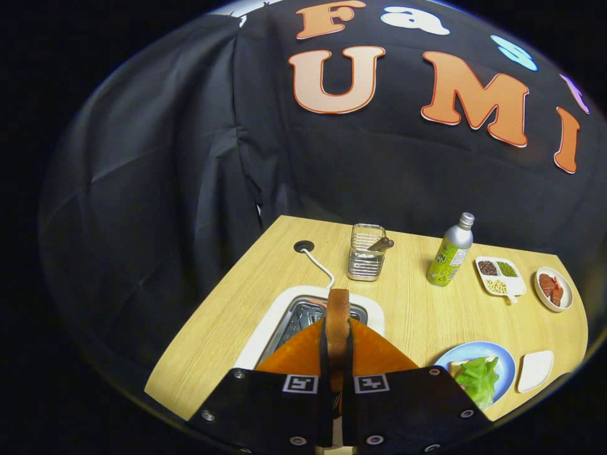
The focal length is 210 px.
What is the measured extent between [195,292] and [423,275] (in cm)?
82.3

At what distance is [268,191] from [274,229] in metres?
0.298

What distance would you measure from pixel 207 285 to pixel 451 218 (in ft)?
3.247

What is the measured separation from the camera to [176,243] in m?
0.640

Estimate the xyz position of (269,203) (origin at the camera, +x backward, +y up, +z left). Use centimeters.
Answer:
(-90.1, 12.2, 15.1)

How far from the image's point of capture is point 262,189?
85.6 centimetres

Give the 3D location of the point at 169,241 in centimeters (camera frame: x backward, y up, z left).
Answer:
(-61.3, -4.6, 47.1)

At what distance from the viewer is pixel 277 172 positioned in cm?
83.4

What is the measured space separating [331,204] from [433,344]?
0.639m

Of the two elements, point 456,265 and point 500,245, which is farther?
point 500,245

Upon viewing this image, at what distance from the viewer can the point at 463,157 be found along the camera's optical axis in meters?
0.450

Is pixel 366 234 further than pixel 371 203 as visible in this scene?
No

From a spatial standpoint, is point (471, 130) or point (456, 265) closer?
point (456, 265)

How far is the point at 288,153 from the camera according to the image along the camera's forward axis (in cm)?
75.4

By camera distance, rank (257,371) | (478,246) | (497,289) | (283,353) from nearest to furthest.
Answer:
(257,371), (283,353), (497,289), (478,246)

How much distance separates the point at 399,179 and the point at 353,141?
0.205 m

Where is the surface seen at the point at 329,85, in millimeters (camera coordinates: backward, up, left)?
(-508, 522, -57)

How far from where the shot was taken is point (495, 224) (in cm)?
48.7

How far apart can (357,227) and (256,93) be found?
26.95 inches

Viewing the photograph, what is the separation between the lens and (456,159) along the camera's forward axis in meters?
0.466

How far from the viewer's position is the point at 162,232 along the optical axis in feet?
1.906

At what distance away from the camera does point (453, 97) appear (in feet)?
1.143

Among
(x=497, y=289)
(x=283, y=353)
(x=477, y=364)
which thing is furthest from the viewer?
(x=497, y=289)
